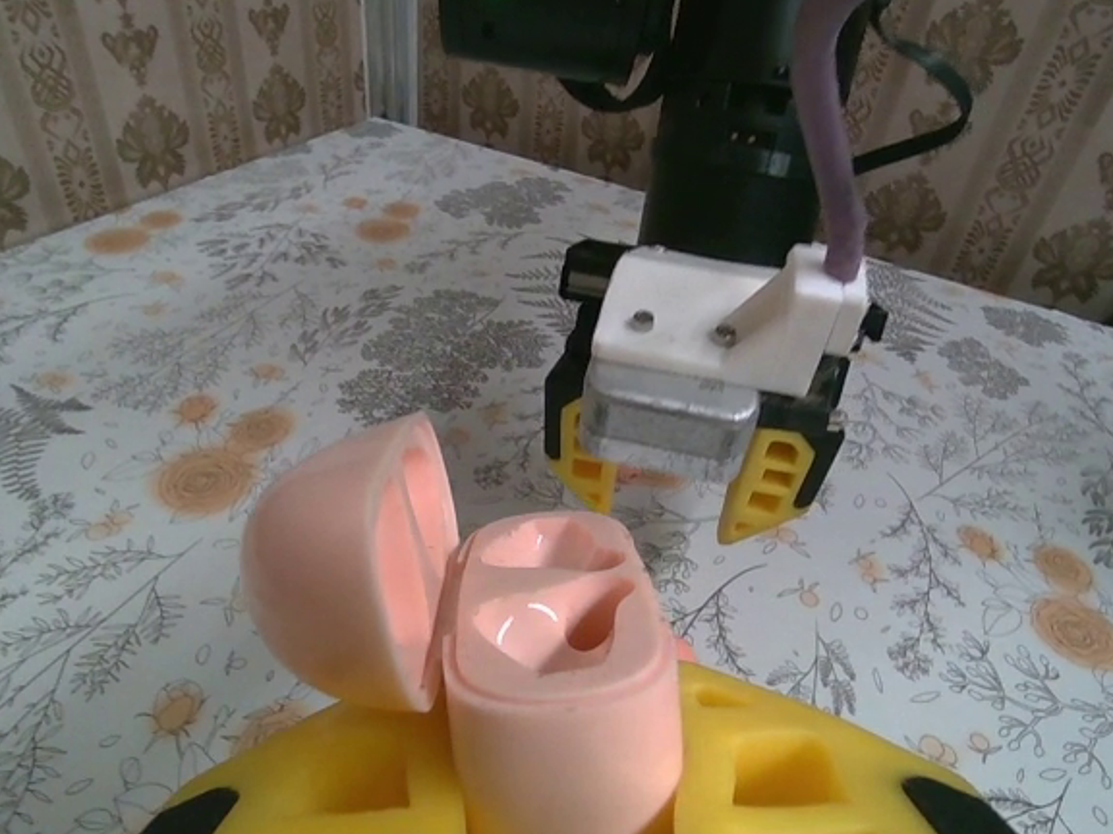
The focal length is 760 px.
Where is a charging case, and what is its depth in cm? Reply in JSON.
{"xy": [553, 684], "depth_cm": 5.8}
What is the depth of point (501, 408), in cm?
41.4
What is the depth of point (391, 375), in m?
0.428
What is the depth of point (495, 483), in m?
0.368
